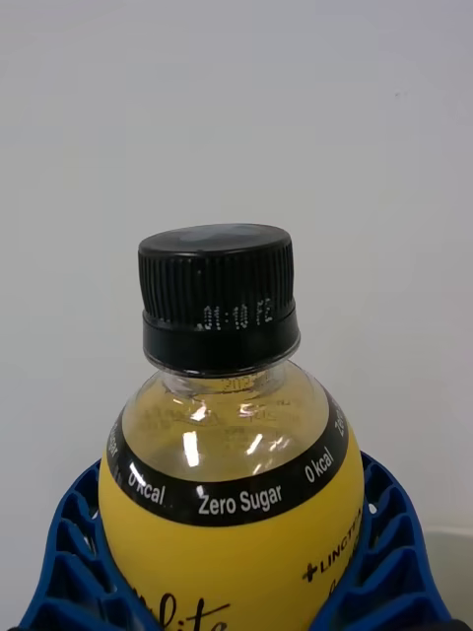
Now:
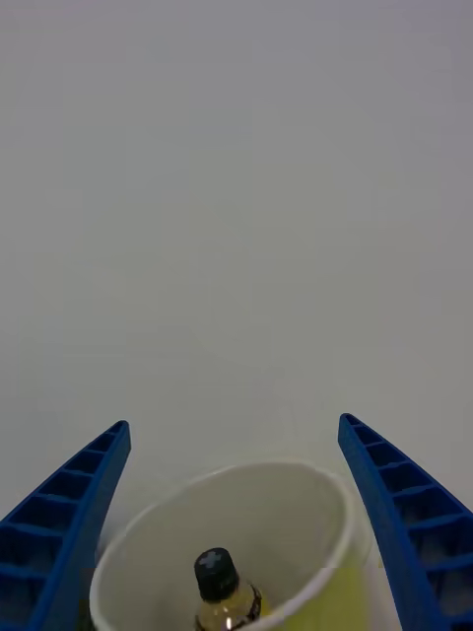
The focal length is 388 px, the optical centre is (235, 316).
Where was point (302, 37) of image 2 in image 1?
out of view
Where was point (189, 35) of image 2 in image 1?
out of view
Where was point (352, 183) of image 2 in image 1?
out of view
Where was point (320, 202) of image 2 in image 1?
out of view
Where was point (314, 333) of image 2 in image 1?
out of view
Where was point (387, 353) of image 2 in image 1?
out of view
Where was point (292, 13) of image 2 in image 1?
out of view
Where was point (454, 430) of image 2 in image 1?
out of view
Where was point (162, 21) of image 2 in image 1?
out of view
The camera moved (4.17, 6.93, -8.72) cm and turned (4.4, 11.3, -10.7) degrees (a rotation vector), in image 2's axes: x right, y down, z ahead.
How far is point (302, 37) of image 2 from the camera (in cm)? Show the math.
Same point in image 1: out of view, so can't triangulate
Depth: about 38.3 cm
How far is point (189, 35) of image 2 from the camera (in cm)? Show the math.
Same point in image 1: out of view, so can't triangulate
Depth: about 38.9 cm
